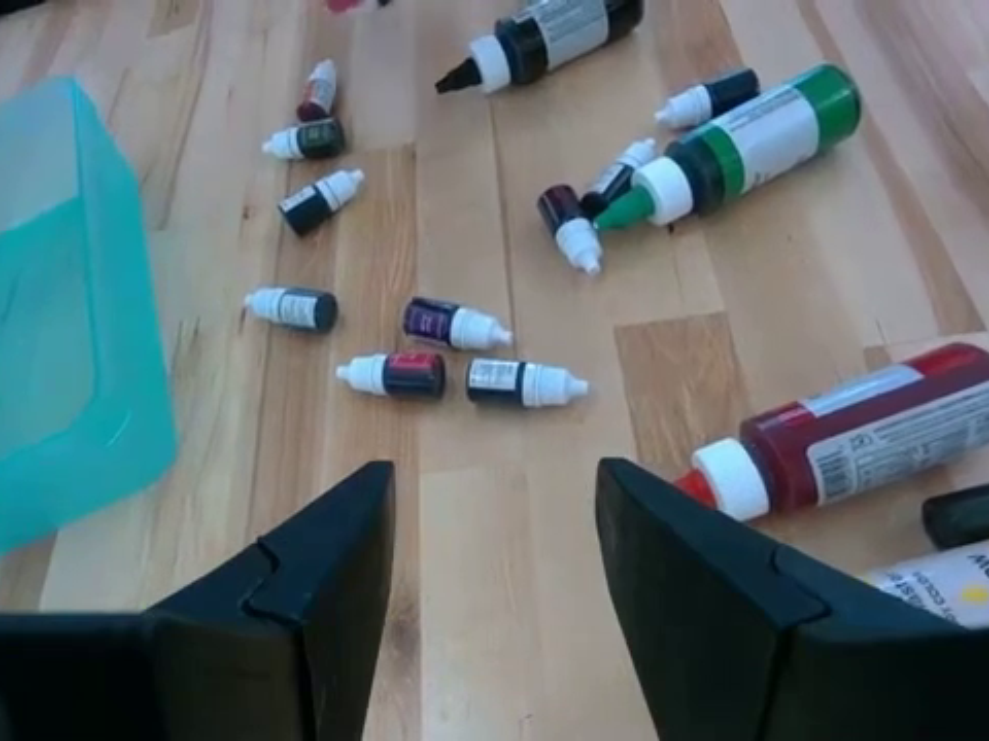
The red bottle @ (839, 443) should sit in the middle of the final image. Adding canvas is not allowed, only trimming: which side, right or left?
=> left
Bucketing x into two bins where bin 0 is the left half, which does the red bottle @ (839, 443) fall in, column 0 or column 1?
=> column 1
